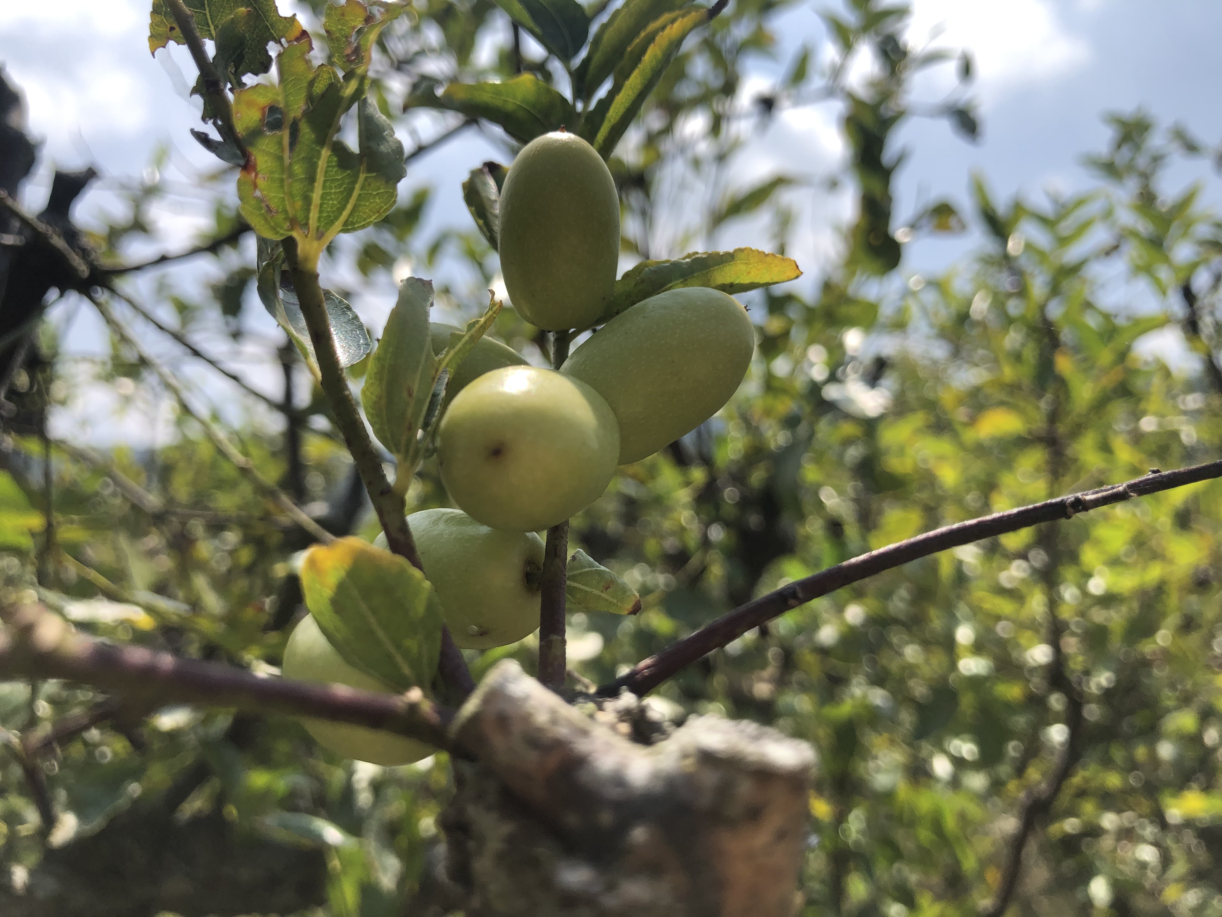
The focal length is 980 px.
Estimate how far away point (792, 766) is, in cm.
10.4
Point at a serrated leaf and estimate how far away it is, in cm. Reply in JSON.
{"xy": [312, 153], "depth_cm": 14.6}
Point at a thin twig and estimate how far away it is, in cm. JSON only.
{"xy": [364, 452], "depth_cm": 14.3}
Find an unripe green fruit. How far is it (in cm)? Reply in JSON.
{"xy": [559, 234], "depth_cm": 16.7}
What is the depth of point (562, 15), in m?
0.191
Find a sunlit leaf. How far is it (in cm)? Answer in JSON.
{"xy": [703, 273], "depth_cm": 17.9}
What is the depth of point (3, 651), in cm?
8.9
